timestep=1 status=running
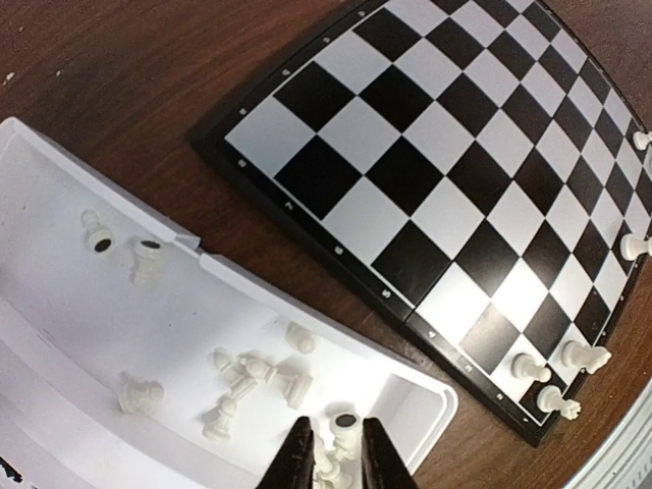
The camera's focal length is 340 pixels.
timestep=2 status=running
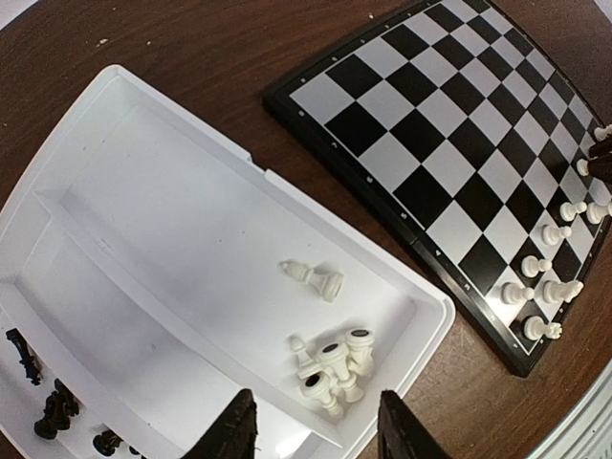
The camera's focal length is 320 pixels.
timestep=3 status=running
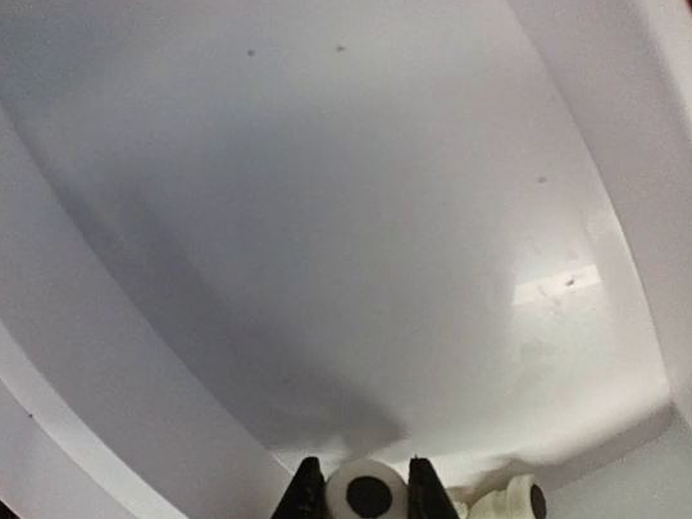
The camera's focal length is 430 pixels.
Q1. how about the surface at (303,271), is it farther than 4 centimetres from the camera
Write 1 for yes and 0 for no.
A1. 1

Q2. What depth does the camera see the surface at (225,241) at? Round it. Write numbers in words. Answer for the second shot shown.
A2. Twenty centimetres.

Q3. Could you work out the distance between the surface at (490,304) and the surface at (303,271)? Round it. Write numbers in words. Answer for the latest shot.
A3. Four centimetres.

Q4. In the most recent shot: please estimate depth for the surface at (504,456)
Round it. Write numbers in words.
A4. Ten centimetres.

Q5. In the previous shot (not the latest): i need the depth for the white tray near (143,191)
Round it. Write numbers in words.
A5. Twenty centimetres.

